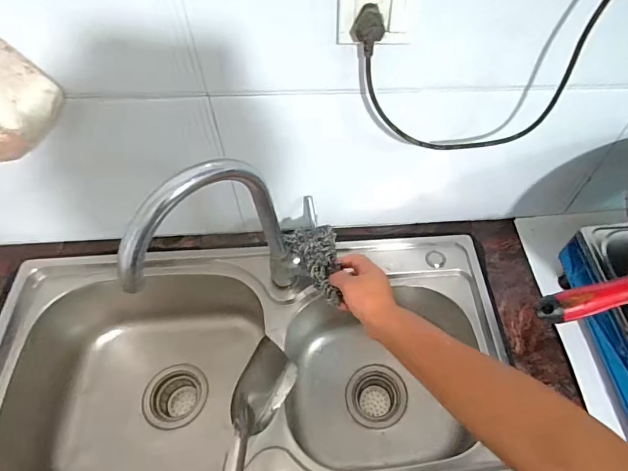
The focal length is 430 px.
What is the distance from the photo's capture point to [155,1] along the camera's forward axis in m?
0.460

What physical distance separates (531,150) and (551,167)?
0.045 metres

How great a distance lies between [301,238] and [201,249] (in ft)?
0.758

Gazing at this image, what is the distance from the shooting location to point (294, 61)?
0.521m

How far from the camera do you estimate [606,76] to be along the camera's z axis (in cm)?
56.4

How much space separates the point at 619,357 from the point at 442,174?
15.15 inches

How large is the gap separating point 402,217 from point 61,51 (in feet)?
1.795

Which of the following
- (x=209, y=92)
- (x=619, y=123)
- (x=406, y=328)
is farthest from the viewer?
(x=619, y=123)

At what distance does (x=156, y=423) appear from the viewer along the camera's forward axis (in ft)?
2.637

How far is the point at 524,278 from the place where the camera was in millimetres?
708

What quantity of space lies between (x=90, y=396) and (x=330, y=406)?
41.2 centimetres

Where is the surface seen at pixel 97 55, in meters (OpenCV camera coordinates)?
(-0.236, -0.200, 0.500)

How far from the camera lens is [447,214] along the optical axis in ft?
2.540

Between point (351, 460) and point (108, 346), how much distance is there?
0.481 m

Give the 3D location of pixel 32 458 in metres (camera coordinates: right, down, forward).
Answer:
(-0.401, 0.321, 0.687)

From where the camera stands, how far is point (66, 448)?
743 mm

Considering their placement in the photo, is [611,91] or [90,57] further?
[611,91]

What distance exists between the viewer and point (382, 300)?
51.0 cm

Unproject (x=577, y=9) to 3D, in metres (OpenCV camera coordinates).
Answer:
(0.298, -0.256, 0.449)

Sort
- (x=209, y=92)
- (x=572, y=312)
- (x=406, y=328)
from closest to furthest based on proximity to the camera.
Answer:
(x=572, y=312) → (x=406, y=328) → (x=209, y=92)

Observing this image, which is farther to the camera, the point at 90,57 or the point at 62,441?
the point at 62,441

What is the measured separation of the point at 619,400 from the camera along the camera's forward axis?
1.885ft
